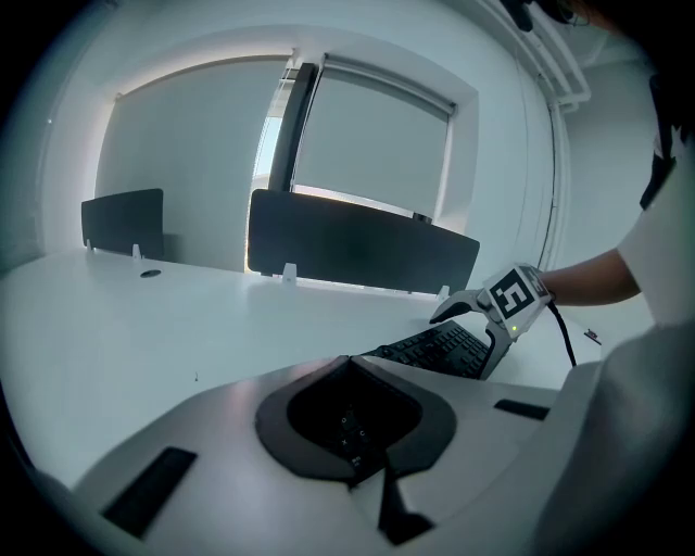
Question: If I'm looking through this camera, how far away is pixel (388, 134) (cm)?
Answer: It's roughly 58.1 centimeters from the lens.

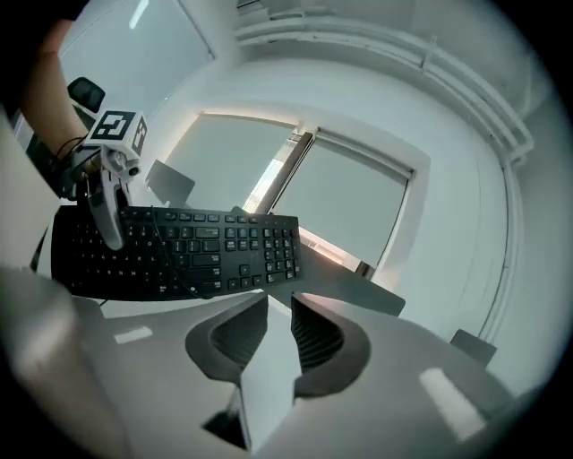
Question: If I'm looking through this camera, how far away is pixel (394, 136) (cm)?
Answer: It's roughly 53.7 centimeters from the lens.

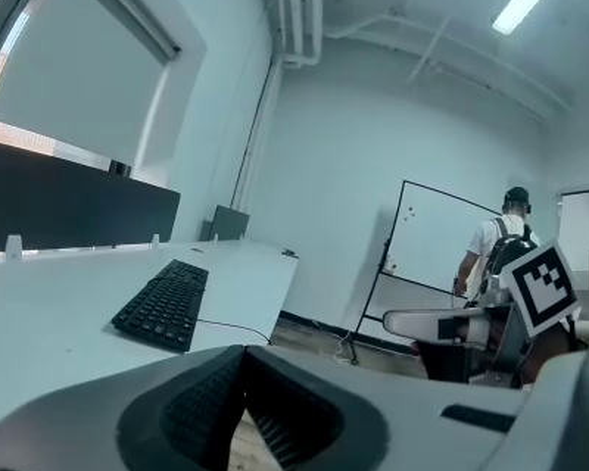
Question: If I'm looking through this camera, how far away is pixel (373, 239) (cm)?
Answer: It's roughly 226.9 centimeters from the lens.

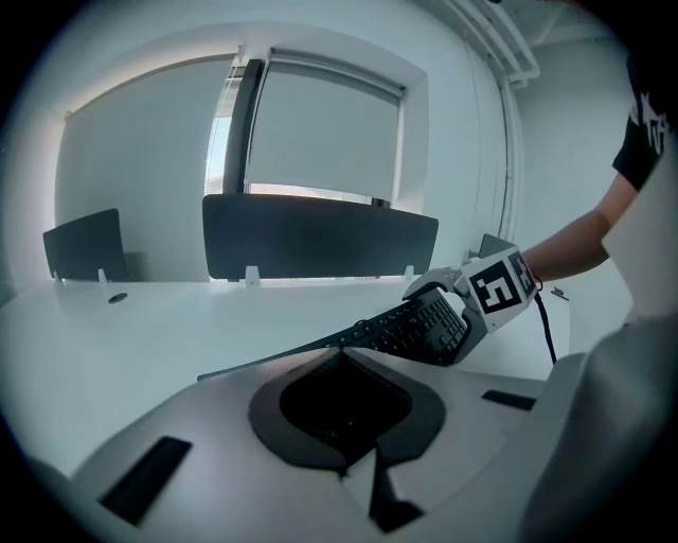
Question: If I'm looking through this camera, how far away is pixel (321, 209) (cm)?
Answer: It's roughly 41.3 centimeters from the lens.

